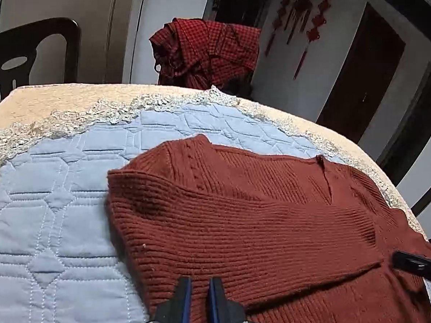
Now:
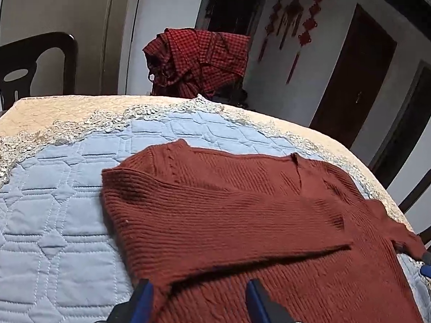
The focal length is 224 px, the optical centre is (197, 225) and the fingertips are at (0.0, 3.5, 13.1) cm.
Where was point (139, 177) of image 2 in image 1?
[157, 184]
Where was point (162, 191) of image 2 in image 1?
[185, 201]
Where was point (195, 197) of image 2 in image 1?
[225, 209]
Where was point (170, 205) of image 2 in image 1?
[195, 220]
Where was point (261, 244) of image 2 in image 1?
[301, 268]
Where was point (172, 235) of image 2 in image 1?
[199, 264]
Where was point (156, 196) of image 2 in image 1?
[178, 208]
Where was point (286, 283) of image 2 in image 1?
[326, 313]
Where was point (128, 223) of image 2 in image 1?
[145, 247]
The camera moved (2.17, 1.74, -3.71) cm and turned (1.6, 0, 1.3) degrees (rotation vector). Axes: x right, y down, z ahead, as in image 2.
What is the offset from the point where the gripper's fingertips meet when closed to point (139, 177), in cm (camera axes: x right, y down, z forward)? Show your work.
Same point in image 1: (157, 184)
Lens distortion: too large to triangulate
Estimated depth ≈ 17.9 cm
Right of the camera ≈ -4.9 cm
Down from the camera ≈ -4.0 cm
Offset = (right, down, depth) − fingertips = (-4.9, -4.0, 17.9) − (0.0, 3.5, 13.1) = (-4.9, -7.5, 4.8) cm
Would the fingertips close on that exact spot? no
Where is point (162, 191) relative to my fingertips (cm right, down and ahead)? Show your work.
Same point in image 1: (185, 201)
Lens distortion: small
Without the rotation = (185, 201) rotated by (-1.6, 0, -1.3) degrees = (185, 208)
Disparity in x = 185 − 162 = 23 px
Pixels from centre = 185 − 197 = -12 px
Depth = (focal length × move right − pixels from centre × move ahead) / disparity = (224 × 2.17 − (-12) × (-3.71)) / 23 = (486.08 − 44.52) / 23 = 441.56 / 23 = 19.2 cm
Right of the camera = (x − centre x) × depth / focal length = (162 − 197) × 19.2 / 224 = -3.0 cm
Down from the camera = (y − centre y) × depth / focal length = (191 − 225) × 19.2 / 224 = -2.9 cm
Offset = (right, down, depth) − fingertips = (-3.0, -2.9, 19.2) − (0.0, 3.5, 13.1) = (-3.0, -6.4, 6.1) cm
Would the fingertips close on that exact spot? no
